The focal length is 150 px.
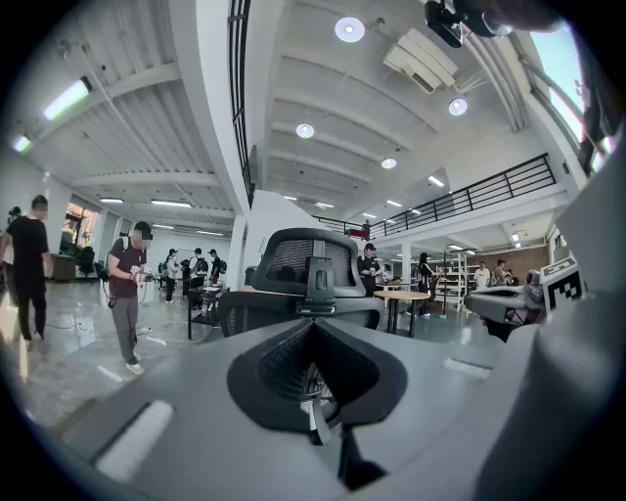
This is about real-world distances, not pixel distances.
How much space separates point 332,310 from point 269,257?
0.708 ft

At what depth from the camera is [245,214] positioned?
3576 millimetres

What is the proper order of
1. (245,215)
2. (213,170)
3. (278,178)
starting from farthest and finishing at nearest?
1. (278,178)
2. (245,215)
3. (213,170)

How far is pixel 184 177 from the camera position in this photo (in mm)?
1892

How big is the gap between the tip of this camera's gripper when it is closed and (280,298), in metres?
0.261

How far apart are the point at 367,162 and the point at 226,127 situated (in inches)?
256.99

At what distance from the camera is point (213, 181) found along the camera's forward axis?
206.1 centimetres

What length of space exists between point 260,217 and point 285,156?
3.559 meters

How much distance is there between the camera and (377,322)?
1.384 ft

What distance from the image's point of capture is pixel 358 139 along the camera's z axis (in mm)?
4935

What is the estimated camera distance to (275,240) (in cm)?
39.9

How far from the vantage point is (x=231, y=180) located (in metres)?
2.031

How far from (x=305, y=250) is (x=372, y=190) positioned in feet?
28.598

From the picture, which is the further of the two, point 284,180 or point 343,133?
point 284,180

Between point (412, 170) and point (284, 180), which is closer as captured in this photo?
point (412, 170)

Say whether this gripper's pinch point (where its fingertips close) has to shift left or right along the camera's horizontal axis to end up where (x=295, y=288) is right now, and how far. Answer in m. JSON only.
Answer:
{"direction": "left", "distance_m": 0.050}

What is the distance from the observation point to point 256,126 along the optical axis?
3.191 m

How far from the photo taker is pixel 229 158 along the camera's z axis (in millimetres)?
1681

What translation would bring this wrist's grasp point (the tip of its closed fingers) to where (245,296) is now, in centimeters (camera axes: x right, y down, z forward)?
(-17.7, 6.9, 23.5)

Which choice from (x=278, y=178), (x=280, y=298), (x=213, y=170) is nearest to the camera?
(x=280, y=298)

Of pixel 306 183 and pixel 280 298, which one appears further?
pixel 306 183

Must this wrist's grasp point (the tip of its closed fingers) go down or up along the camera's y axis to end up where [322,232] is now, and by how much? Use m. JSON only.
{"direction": "up", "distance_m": 0.095}

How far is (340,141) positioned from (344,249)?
21.212 feet

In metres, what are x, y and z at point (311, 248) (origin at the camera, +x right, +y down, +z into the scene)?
(-0.003, 0.001, 0.394)

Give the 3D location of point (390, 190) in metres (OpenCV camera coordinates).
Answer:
(3.971, -2.922, 6.735)

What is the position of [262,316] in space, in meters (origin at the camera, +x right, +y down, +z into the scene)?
(-0.132, 0.181, 0.356)

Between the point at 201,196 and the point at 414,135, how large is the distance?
23.660ft
